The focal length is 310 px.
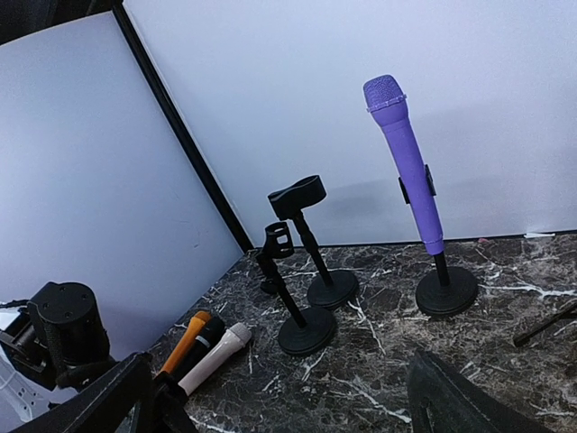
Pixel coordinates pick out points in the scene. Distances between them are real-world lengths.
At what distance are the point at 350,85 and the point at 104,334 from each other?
1.831 ft

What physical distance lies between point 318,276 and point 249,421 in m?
0.364

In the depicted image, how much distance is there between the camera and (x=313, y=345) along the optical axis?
48.8 cm

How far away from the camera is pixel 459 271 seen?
462 mm

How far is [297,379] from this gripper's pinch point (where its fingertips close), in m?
0.417

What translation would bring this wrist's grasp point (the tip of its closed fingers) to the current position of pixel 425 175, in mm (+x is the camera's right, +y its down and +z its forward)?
(175, -102, 248)

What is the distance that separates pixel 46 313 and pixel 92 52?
84.2cm

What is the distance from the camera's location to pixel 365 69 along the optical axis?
50.9cm

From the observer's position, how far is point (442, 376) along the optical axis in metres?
0.074

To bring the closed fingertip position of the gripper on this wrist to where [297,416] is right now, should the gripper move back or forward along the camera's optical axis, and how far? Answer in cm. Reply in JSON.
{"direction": "forward", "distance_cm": 29.3}

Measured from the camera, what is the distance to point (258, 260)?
0.477 m

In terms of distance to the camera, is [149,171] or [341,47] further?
[149,171]

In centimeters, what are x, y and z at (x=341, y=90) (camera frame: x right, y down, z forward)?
(11.9, -24.7, 56.2)

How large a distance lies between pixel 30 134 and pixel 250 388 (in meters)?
0.782

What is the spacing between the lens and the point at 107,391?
0.066 m

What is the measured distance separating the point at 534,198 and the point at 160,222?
36.15 inches

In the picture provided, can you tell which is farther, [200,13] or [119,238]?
[119,238]

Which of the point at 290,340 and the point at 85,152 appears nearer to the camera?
the point at 290,340

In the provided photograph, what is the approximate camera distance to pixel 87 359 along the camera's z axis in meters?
0.216

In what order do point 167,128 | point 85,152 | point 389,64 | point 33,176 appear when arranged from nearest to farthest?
point 389,64 → point 33,176 → point 85,152 → point 167,128

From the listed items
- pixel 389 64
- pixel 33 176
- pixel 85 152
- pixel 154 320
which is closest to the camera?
pixel 389 64

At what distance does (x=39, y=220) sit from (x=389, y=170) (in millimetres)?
829

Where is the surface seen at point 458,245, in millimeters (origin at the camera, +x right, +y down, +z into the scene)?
(352, 57, 540)

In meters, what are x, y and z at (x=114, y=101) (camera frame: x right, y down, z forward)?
(-0.482, -0.335, 0.766)

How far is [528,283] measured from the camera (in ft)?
1.214

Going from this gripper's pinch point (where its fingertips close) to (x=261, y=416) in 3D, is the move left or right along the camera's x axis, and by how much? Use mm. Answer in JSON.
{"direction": "left", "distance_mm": 30}

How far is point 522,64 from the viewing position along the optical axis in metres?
0.338
